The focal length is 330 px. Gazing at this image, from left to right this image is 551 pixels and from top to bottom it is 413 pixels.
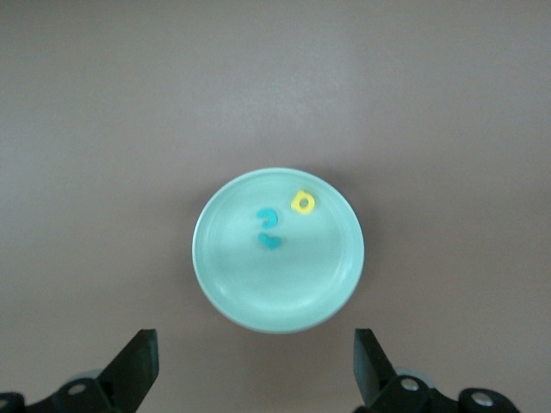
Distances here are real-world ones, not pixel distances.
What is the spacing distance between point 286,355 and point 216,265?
6.11 inches

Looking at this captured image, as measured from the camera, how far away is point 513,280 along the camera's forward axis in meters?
0.415

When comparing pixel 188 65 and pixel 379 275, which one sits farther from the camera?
pixel 379 275

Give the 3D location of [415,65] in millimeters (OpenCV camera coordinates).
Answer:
(151, -159, 364)

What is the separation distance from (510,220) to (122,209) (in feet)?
1.533

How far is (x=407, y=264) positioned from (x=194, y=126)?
304 mm

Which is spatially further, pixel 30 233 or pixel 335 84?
pixel 30 233

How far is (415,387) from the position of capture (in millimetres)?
101

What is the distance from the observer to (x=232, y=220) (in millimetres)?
389

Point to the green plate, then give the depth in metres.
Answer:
(318, 275), 0.403 metres

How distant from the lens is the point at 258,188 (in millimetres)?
377

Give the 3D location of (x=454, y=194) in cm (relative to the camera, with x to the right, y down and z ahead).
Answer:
(20.9, -1.8, 39.4)

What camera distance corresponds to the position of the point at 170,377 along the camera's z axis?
44.0 cm

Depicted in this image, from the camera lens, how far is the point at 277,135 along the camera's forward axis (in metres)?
0.379

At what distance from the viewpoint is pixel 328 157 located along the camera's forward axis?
0.384m

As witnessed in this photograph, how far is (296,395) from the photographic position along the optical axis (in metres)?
0.446

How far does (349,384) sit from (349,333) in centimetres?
7.6
